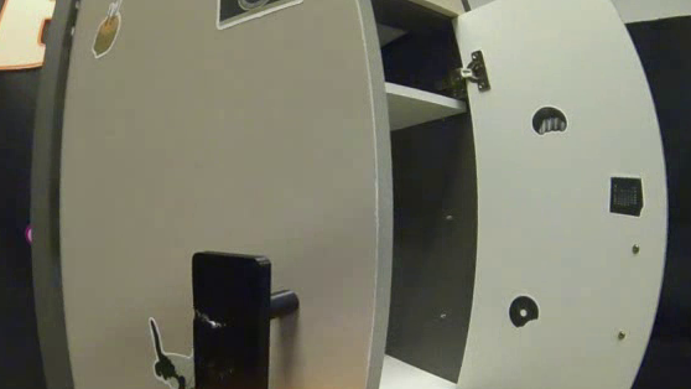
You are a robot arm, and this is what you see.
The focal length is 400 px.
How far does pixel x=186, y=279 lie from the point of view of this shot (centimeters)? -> 15.4 centimeters
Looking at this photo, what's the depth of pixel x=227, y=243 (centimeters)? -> 14.4 centimeters
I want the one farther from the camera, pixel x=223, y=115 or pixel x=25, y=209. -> Pixel x=25, y=209
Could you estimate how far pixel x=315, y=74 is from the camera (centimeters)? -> 13.2 centimeters
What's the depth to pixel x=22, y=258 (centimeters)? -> 49.8 centimeters
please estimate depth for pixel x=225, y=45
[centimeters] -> 15.1 centimeters
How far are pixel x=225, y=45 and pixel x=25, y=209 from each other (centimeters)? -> 60.6 centimeters
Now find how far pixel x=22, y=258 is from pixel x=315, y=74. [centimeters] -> 66.4 centimeters
